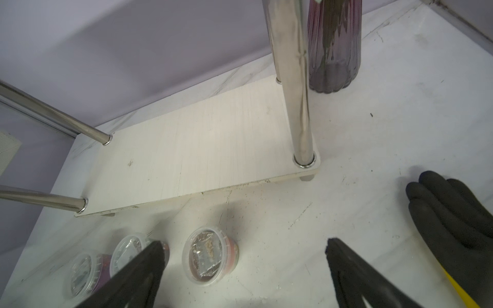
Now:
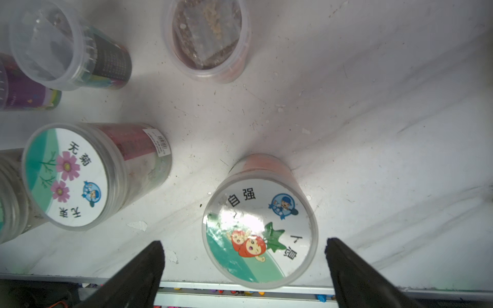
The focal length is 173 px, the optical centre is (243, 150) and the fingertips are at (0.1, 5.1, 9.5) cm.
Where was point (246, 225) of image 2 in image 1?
out of view
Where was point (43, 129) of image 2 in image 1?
out of view
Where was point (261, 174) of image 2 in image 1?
out of view
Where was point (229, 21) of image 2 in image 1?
[217, 250]
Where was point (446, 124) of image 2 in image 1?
out of view
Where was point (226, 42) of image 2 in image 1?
[215, 263]
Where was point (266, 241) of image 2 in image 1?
out of view
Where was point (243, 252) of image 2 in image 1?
out of view
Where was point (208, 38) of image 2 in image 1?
[206, 259]
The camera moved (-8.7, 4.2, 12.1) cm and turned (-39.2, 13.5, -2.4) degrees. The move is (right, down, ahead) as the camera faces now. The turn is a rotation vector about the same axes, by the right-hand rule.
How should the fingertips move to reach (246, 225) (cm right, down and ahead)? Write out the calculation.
Same point in image 1: out of view, so can't triangulate
Depth by eye ~ 12.4 cm
Right of the camera ~ 0.2 cm
Down from the camera ~ 5.0 cm
Offset = (right, down, depth) - fingertips = (0.2, 5.0, 12.4) - (0.1, 5.1, 9.5) = (0.1, -0.1, 2.9) cm
Between the fingers? no
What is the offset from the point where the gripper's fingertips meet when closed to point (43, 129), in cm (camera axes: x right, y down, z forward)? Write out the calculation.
Same point in image 1: out of view, so can't triangulate
Depth by eye ~ 13.4 cm
Right of the camera = (x - centre x) * depth / focal length = (43 - 243) * 13.4 / 173 = -15.5 cm
Down from the camera = (y - centre y) * depth / focal length = (129 - 150) * 13.4 / 173 = -1.6 cm
Offset = (right, down, depth) - fingertips = (-15.5, -1.6, 13.4) - (0.1, 5.1, 9.5) = (-15.6, -6.7, 3.9) cm
Between the fingers? no
